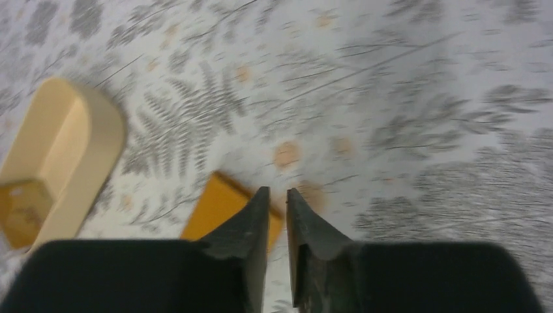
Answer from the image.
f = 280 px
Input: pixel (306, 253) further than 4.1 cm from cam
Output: Yes
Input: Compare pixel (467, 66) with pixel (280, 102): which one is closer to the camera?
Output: Pixel (467, 66)
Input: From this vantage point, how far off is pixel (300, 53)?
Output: 22.1 cm
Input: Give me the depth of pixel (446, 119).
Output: 18.1 cm
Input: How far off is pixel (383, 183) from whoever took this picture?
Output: 19.4 cm
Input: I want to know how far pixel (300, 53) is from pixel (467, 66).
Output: 11.5 cm
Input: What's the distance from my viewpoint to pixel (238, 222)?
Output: 9.6 cm
